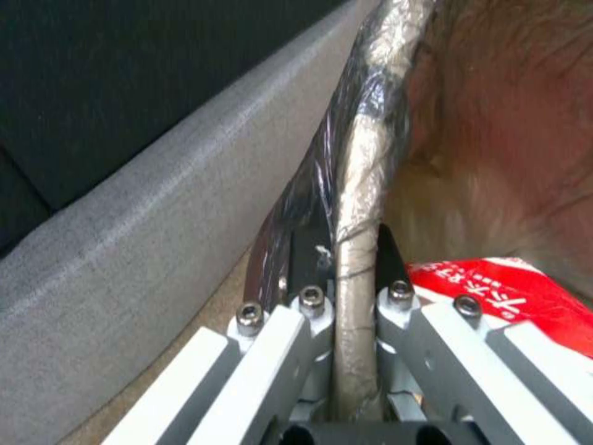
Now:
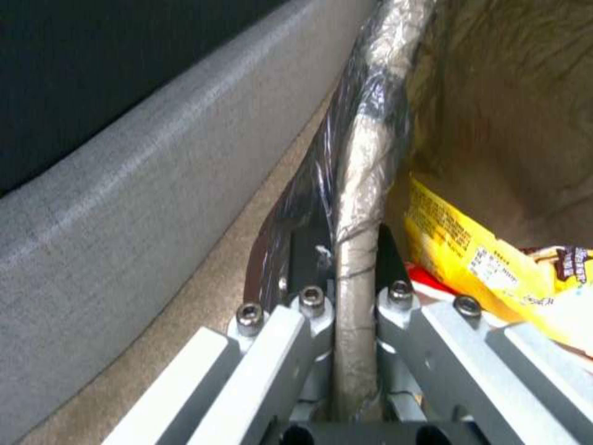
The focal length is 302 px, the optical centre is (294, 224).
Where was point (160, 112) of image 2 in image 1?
[195, 134]
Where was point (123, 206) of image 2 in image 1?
[160, 224]
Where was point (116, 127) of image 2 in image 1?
[154, 148]
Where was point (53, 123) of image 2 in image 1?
[100, 146]
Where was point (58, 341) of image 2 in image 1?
[95, 353]
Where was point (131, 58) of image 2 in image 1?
[171, 83]
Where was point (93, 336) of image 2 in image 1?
[126, 348]
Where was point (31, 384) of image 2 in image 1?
[69, 394]
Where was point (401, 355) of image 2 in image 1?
on the gripper
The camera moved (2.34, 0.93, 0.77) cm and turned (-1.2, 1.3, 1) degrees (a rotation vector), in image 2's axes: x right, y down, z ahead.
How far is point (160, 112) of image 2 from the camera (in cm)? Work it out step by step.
In image 1: (195, 134)
Lens distortion: small, but non-square pixels can throw off triangulation
Estimated depth: about 29.8 cm
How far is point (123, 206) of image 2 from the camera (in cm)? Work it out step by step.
In image 1: (160, 224)
Lens distortion: small
Without the rotation = (160, 224) rotated by (1.2, -1.3, -1) degrees = (152, 220)
Parallax in x = 152 - 123 = 29 px
Pixels from centre = 152 - 294 = -142 px
Depth = (focal length * move right - pixels from centre * move ahead) / parallax = (302 * 2.34 - (-142) * 0.77) / 29 = (706.68 - (-109.34)) / 29 = 816.02 / 29 = 28.1 cm
